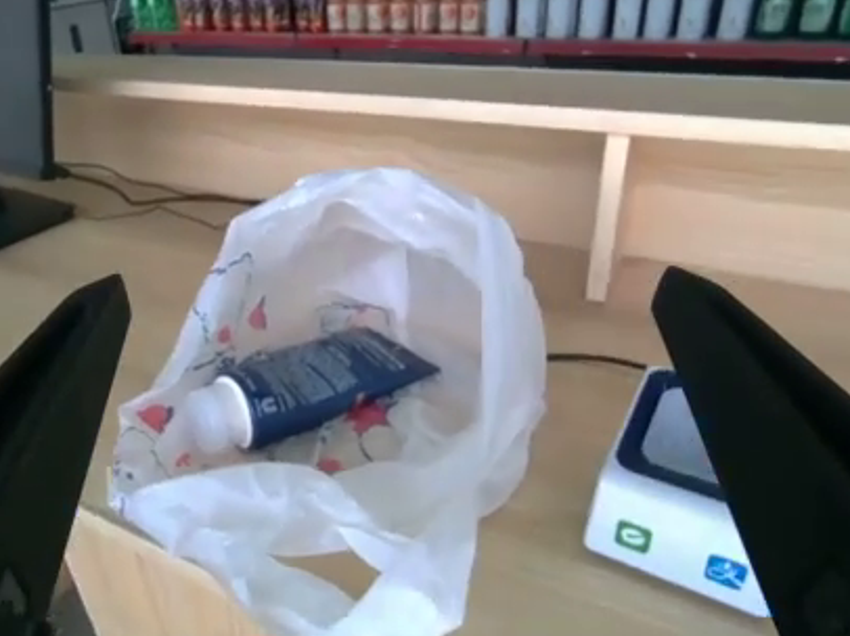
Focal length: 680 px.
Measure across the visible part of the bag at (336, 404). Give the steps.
True size ≈ 29.0 cm
Edge pixels: (250, 612), (429, 183)
Apparent size = √((429 - 250)² + (612 - 183)²) = 465 px
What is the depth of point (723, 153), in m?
0.602
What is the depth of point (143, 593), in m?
0.451
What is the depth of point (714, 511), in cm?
32.5
